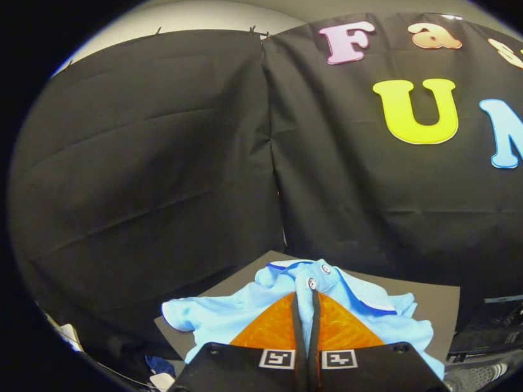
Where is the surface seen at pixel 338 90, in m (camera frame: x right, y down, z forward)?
(0.280, -0.512, 0.705)

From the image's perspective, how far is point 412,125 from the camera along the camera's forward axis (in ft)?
1.852

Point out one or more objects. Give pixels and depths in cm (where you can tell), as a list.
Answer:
- shirt (229, 311)
- grey sheet (438, 305): 16.0 cm
- black cloth wall (153, 166): 66.9 cm

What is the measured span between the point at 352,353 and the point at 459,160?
785mm

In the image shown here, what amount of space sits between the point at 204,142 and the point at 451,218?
982mm

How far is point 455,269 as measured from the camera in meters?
0.490

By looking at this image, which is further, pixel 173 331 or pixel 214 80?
pixel 214 80

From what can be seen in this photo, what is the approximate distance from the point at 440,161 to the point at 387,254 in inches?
19.95

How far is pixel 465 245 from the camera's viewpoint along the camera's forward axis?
0.459 meters

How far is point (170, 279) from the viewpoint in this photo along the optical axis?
0.709m

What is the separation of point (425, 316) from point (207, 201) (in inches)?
29.96

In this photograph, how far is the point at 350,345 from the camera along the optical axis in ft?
0.199

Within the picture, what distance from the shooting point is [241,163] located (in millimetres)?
834

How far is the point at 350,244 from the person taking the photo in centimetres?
83.3

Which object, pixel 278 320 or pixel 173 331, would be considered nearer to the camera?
pixel 278 320

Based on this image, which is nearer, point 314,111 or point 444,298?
point 444,298

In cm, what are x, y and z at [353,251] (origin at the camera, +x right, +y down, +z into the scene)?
(40.3, 28.5, 82.5)

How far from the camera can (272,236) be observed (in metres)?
0.917
